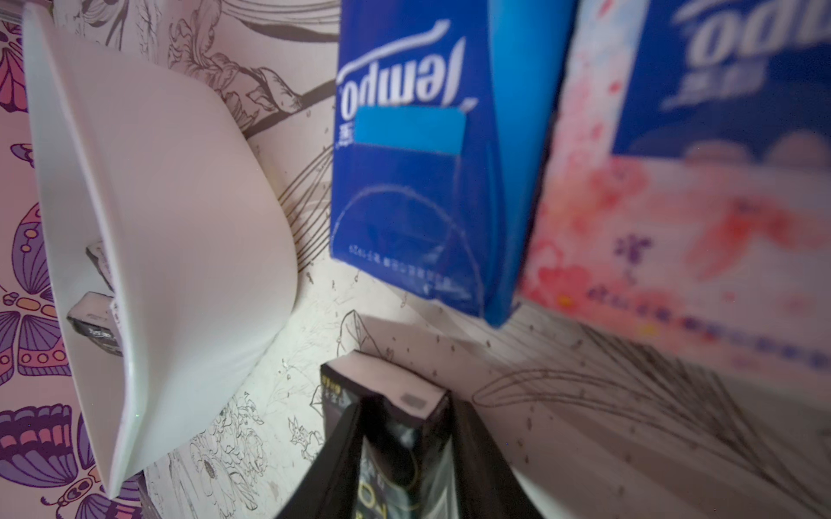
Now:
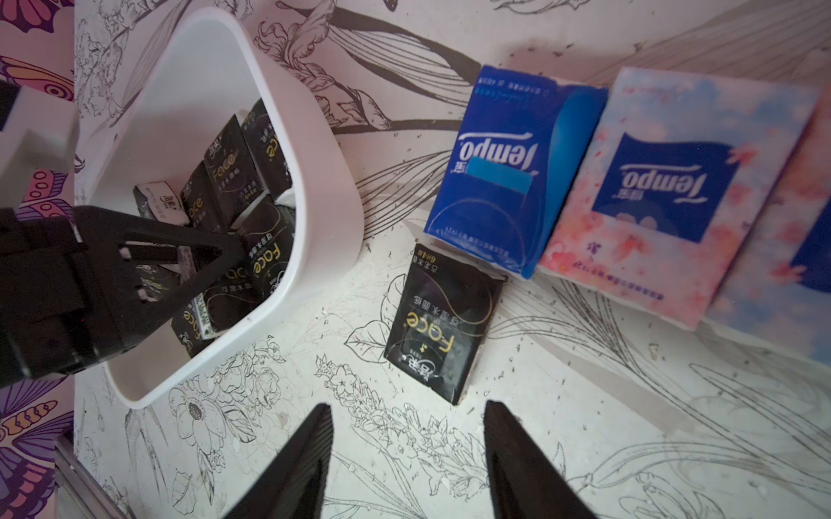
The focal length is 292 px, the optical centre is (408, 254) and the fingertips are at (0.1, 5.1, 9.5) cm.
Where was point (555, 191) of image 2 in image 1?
[518, 131]
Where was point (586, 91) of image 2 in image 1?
out of view
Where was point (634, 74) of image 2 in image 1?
out of view
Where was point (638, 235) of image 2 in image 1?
[766, 196]
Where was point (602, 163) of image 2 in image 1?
[621, 24]
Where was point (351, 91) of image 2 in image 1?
[255, 73]
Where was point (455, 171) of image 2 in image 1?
[342, 144]
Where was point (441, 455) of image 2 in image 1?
out of view
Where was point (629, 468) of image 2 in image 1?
out of view
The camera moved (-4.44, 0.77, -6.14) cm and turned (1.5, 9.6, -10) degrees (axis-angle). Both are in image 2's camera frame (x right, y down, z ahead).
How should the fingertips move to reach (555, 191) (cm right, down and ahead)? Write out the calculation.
Same point in image 1: (518, 131)
Lens distortion: small
Corrected for the turn = (518, 131) rotated by (-1.5, -9.6, 10) degrees = (482, 161)
Disparity in x = 482 - 555 = -73 px
Pixels from centre = 482 - 408 = 74 px
Depth = (focal length · move right - pixels from centre · move ahead) / disparity = (292 · (-4.44) - 74 · (-6.14)) / (-73) = (-1296.48 - (-454.36)) / (-73) = -842.12 / (-73) = 11.5 cm
Right of the camera ≈ 5.8 cm
Down from the camera ≈ -2.3 cm
From the fingertips = (right, down, depth) - fingertips = (5.8, -2.3, 11.5) - (0.1, 5.1, 9.5) = (5.7, -7.4, 2.0) cm
If I closed now, would that point be between the fingertips? no
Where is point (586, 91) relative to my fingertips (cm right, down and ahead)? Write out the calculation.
Same point in image 1: out of view, so can't triangulate
Estimated depth ≈ 10.9 cm
Right of the camera ≈ 6.7 cm
Down from the camera ≈ -5.7 cm
From the fingertips = (right, down, depth) - fingertips = (6.7, -5.7, 10.9) - (0.1, 5.1, 9.5) = (6.6, -10.8, 1.4) cm
If I closed now, would that point be between the fingertips? no
